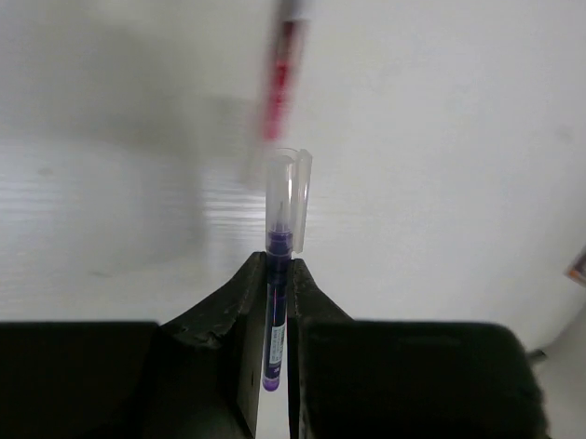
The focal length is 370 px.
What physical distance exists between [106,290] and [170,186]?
6.4cm

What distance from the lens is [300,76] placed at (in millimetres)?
175

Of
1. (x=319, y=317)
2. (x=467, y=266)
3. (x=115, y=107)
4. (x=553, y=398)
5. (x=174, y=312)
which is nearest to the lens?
(x=319, y=317)

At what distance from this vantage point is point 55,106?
13.3cm

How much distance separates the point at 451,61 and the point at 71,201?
21.7 cm

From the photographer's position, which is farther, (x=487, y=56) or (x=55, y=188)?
(x=487, y=56)

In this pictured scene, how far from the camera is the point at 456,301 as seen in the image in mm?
409

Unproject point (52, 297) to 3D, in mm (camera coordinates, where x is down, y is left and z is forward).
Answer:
(37, 113, 170)

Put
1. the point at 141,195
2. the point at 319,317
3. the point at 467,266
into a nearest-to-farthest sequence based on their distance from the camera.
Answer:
the point at 319,317, the point at 141,195, the point at 467,266

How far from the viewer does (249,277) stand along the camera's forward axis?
0.372ft

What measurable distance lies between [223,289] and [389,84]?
0.516 ft

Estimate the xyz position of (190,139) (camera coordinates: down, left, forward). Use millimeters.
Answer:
(-36, 46, 164)

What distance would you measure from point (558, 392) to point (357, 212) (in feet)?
3.01

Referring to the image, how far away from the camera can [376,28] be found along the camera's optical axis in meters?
0.18

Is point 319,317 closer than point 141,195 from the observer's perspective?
Yes

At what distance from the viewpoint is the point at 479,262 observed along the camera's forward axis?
38.6 centimetres

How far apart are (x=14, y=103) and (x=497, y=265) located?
0.45 meters

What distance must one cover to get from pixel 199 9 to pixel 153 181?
7.4 centimetres

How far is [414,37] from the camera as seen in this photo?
19.5 cm

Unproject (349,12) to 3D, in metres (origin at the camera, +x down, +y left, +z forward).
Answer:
(-0.097, -0.026, 0.170)

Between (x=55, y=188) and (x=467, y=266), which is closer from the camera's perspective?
(x=55, y=188)

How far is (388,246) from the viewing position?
11.28 inches

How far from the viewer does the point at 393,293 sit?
1.077 feet
